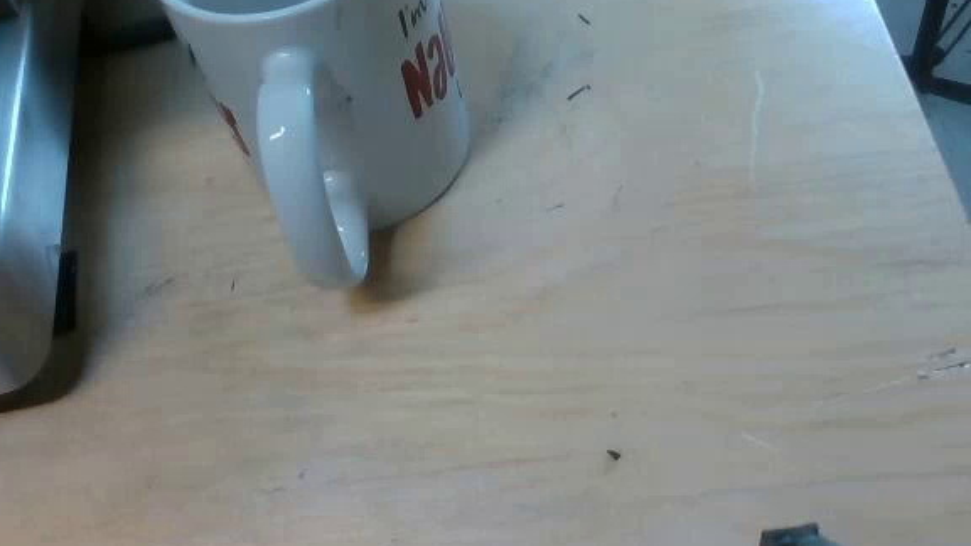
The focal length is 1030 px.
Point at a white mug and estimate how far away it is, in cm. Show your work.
Position in the image: (383, 93)
Edges: (238, 138), (446, 26)
Size in pixels = √((446 - 238)² + (138 - 26)²) = 236 px
True size ≈ 7.2 cm
Distance from the camera = focal length × true size / size in pixels = 1030 × 7.2 / 236 = 31.4 cm
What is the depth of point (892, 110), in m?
0.337
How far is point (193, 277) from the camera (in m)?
0.359
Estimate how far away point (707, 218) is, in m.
0.330
